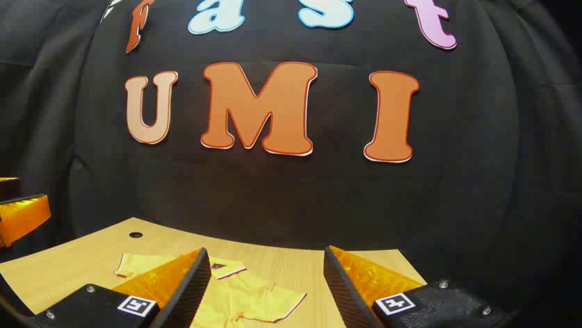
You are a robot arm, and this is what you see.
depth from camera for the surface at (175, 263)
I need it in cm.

I'd say 11.4 centimeters.

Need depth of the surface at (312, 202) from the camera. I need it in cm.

The surface at (312, 202) sits about 68.1 centimeters away.

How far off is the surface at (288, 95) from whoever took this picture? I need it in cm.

Somewhere near 60.5 centimeters.

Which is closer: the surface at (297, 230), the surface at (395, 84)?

The surface at (395, 84), I think.

